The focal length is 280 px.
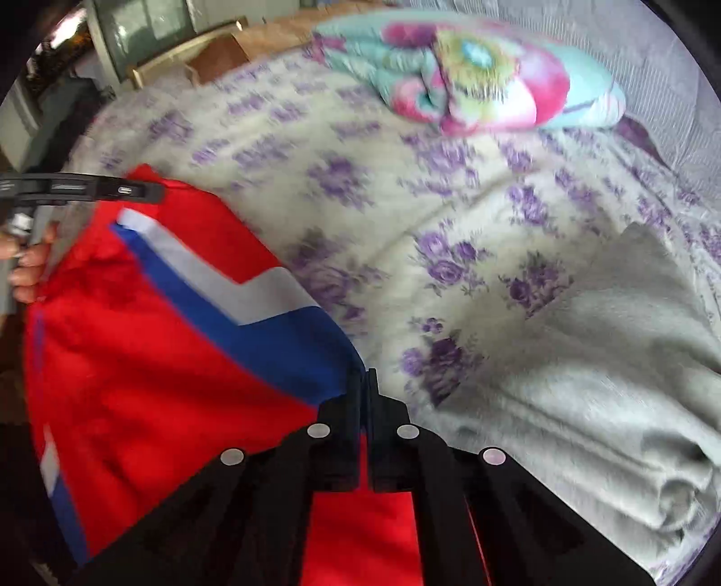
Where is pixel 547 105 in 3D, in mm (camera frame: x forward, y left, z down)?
(195, -206, -225)

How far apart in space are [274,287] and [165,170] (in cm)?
23.8

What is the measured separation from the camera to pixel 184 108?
0.932 feet

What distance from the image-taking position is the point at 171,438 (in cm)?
12.4

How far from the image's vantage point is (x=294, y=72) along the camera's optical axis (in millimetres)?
304

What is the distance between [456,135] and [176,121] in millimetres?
384

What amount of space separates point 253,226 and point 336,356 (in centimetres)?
11.2

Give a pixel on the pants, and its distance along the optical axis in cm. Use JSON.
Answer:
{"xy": [180, 361], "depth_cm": 14.3}

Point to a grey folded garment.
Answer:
[609,383]

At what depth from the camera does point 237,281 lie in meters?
0.156

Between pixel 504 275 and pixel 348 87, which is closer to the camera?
pixel 504 275

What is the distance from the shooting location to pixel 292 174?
19.8cm

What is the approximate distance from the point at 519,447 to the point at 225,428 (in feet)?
0.498

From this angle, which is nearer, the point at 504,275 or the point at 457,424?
the point at 457,424

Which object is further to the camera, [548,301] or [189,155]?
[189,155]

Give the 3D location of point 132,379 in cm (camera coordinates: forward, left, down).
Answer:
(13.2, 15.2, 4.8)

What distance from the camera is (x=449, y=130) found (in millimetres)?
208

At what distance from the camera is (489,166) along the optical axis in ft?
0.687

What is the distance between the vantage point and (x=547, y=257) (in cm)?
17.7
